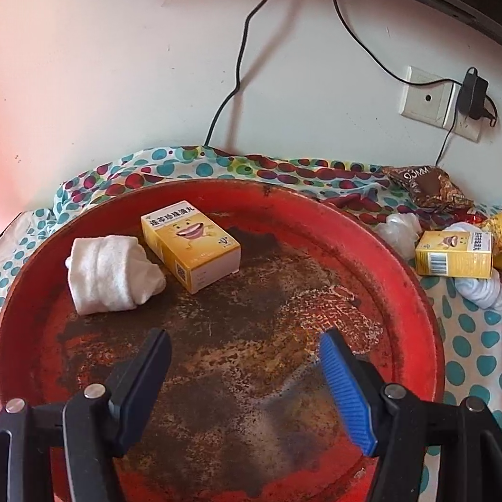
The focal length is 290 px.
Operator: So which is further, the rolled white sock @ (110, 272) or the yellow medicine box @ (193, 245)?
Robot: Looks like the yellow medicine box.
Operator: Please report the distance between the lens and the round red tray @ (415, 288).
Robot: That's 199 mm.
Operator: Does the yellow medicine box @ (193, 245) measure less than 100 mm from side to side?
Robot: yes
